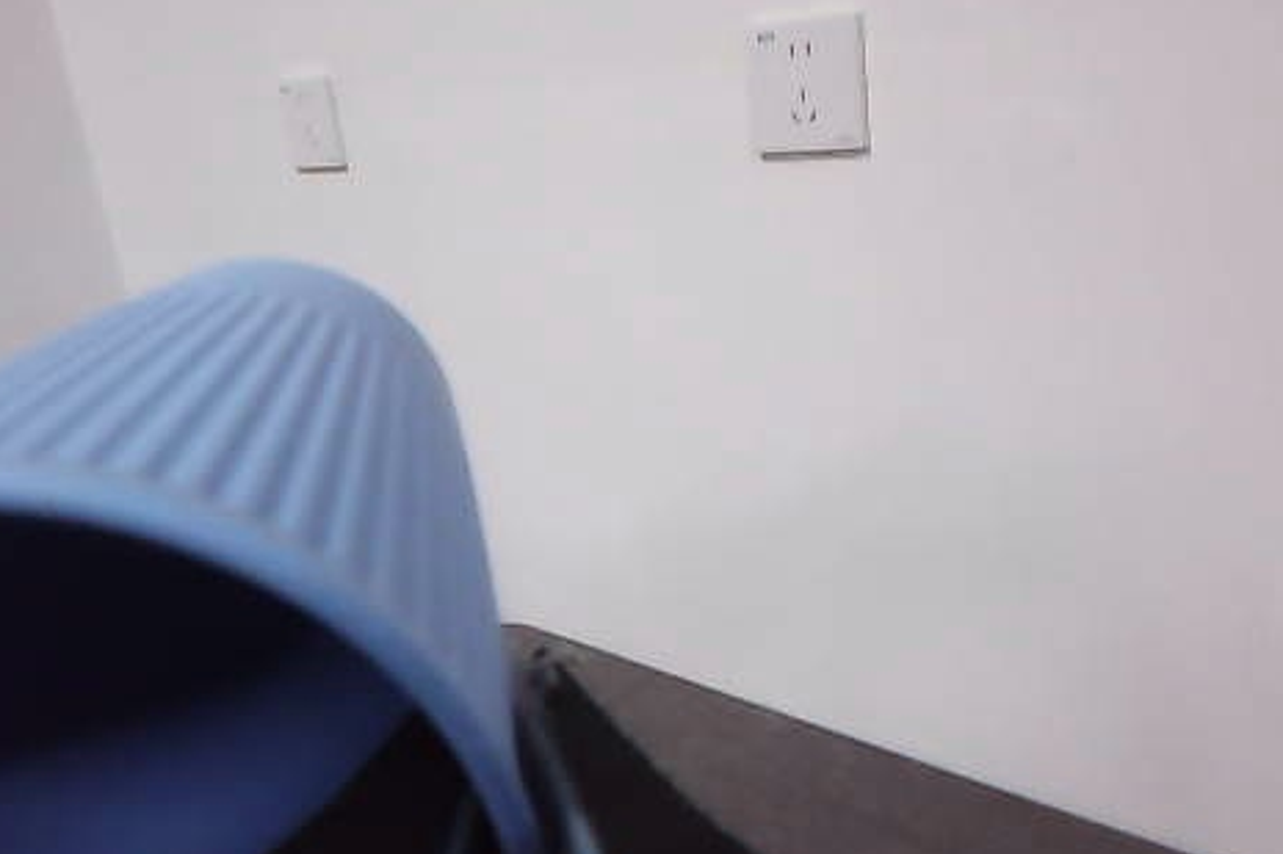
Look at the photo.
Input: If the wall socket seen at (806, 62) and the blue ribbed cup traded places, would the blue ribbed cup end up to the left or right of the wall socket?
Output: right
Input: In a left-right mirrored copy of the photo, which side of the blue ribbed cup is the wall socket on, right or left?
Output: left
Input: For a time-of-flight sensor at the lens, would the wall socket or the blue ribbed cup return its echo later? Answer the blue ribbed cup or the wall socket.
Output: the wall socket
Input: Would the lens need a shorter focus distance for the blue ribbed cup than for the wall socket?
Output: yes
